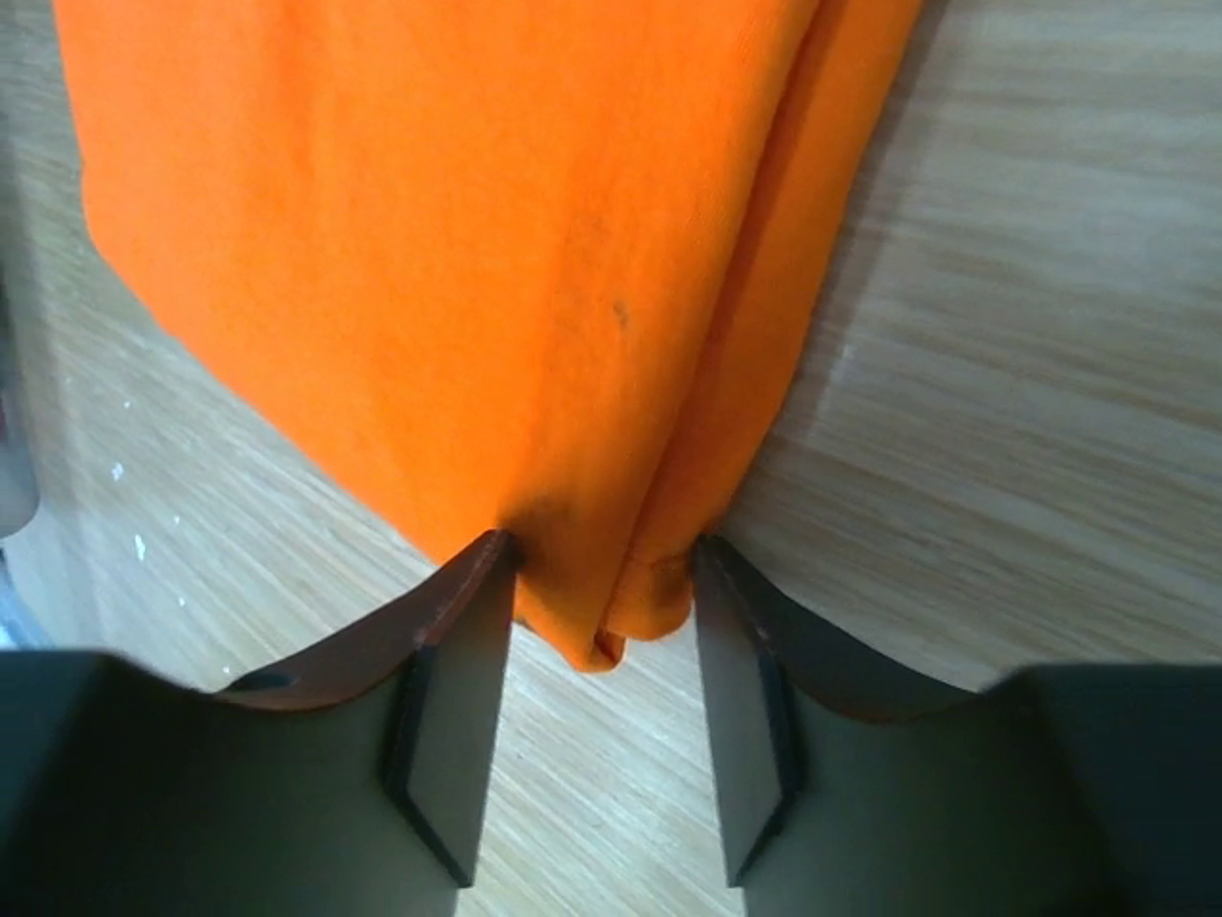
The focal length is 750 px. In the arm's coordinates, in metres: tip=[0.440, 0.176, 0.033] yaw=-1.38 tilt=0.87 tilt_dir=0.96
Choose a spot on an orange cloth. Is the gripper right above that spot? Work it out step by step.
Orange cloth: at (499, 247)
Going straight down, the gripper lands at: (602, 546)
Offset right in the image ~ -0.032 m
Offset up in the image ~ 0.058 m
Image right, in the arm's axes = (cos(yaw), sin(yaw)) = (cos(-1.38), sin(-1.38)) = (0.190, -0.982)
Image up, in the arm's axes = (-sin(yaw), cos(yaw)) = (0.982, 0.190)
Move = offset right * image right + offset up * image up = -0.032 * (0.190, -0.982) + 0.058 * (0.982, 0.190) = (0.051, 0.042) m
New position = tip + move = (0.440, 0.176) + (0.051, 0.042) = (0.491, 0.218) m
Distance to move = sqrt(0.051**2 + 0.042**2) = 0.066 m
Lined up (within 0.02 m)? 0.066 >= 0.02, so no
